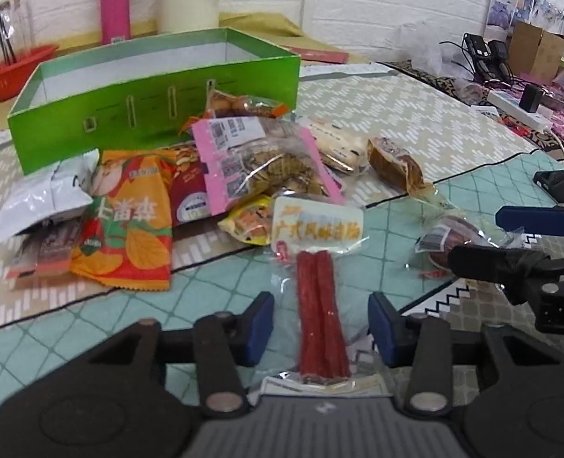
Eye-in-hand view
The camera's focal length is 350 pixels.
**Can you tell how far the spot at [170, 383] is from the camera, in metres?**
0.142m

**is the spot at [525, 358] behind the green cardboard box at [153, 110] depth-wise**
No

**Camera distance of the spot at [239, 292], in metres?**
0.185m

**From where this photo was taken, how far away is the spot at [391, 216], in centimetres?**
23.7cm

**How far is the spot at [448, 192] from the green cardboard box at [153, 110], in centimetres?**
25.7cm

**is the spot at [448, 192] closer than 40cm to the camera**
Yes

